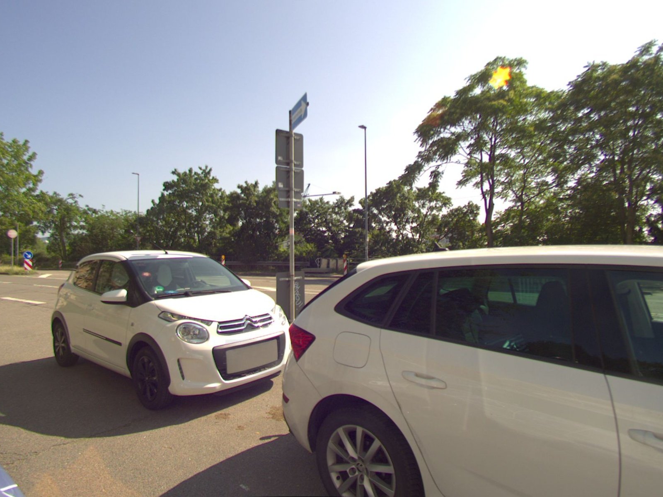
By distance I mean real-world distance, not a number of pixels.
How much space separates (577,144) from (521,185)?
799 centimetres

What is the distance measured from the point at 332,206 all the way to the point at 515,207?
14.3 meters

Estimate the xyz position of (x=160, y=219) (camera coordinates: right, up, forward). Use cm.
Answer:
(-1915, 319, 4503)

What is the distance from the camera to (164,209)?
41220 mm

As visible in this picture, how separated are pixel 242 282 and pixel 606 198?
2420cm

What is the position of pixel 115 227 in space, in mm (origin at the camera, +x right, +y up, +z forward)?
(-26366, 2423, 48749)

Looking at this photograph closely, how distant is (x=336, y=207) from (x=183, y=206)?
17.7m

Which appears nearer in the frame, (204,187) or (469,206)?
(469,206)

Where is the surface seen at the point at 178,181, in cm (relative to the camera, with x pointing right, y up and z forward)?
(-1598, 682, 4209)

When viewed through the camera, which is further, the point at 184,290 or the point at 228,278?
the point at 184,290

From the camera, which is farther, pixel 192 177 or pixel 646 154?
pixel 192 177

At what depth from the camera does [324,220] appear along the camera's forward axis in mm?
35090

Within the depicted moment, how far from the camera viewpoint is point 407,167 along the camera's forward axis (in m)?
28.3

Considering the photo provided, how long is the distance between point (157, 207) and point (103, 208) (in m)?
9.11

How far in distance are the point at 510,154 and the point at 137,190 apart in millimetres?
36115

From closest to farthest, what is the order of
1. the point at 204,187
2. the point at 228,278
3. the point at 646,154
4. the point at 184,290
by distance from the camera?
the point at 228,278 < the point at 184,290 < the point at 646,154 < the point at 204,187

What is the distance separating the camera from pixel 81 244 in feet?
165

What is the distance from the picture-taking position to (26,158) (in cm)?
3445

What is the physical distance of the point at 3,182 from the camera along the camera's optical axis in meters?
32.3

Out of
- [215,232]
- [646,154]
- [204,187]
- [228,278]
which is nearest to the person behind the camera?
[228,278]

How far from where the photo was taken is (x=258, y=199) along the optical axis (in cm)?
3684

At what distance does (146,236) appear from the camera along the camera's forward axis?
4699 centimetres

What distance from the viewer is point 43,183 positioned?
35068mm
